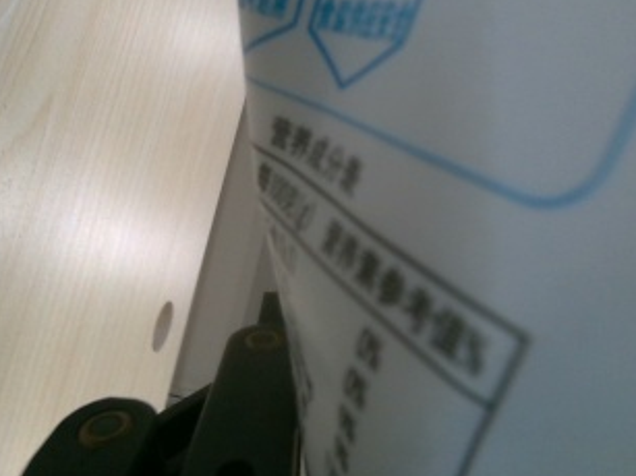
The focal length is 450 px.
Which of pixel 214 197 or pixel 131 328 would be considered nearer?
pixel 131 328

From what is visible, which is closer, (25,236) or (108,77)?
(25,236)

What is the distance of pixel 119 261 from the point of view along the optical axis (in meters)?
0.306

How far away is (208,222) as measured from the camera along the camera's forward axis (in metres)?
0.512

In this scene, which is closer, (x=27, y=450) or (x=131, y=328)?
(x=27, y=450)

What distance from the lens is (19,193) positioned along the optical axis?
0.195 m

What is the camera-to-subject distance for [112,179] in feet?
0.902

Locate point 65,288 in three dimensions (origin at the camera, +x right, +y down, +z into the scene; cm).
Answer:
(-13.9, 2.8, 24.5)

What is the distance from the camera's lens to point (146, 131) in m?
0.308

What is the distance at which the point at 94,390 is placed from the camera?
1.006 ft

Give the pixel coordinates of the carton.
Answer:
(518, 197)

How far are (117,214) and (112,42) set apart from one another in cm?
10.4

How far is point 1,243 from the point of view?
0.189 m

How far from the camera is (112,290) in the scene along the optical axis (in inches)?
12.02

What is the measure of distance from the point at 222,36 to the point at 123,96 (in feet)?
0.644

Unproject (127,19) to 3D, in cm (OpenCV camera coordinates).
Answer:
(-10.9, -12.6, 25.6)

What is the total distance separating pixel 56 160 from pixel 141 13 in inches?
4.51

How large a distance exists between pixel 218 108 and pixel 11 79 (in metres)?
0.293
